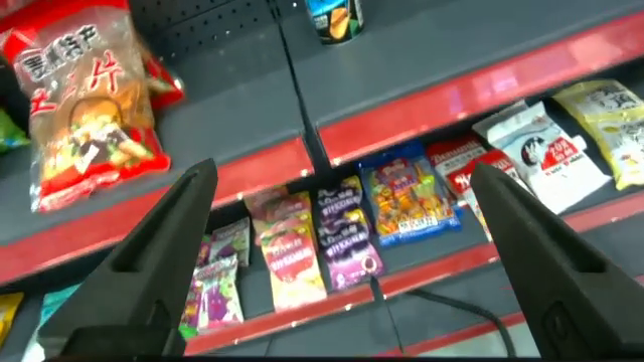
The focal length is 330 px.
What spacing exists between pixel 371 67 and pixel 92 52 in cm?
32.8

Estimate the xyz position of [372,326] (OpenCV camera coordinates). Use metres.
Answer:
(0.152, 0.401, 0.965)

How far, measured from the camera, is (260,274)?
0.735 m

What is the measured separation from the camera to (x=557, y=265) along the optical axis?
7.8 cm

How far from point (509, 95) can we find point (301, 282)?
0.506 m

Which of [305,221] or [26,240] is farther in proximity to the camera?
[305,221]

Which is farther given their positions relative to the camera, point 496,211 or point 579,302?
point 496,211

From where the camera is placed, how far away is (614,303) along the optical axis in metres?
0.069

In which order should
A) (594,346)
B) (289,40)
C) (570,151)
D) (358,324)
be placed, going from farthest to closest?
1. (358,324)
2. (570,151)
3. (289,40)
4. (594,346)

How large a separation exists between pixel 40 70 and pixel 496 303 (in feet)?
3.549

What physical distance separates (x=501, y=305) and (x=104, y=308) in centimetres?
104.8

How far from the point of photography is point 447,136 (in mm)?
798

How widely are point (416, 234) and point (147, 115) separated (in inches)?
19.95

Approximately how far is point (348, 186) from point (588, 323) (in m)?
0.712

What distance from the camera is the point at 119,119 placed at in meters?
0.373

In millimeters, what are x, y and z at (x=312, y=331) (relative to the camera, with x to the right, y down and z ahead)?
(-24, 430, 999)

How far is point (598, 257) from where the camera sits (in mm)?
80

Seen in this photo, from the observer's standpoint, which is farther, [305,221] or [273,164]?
[305,221]

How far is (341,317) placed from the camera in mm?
1000

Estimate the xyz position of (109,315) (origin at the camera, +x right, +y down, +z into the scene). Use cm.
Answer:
(-4.1, 2.5, 6.5)

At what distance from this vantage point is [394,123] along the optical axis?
0.340m

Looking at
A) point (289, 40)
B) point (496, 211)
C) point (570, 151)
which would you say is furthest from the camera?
point (570, 151)

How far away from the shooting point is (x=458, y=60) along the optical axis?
337 millimetres
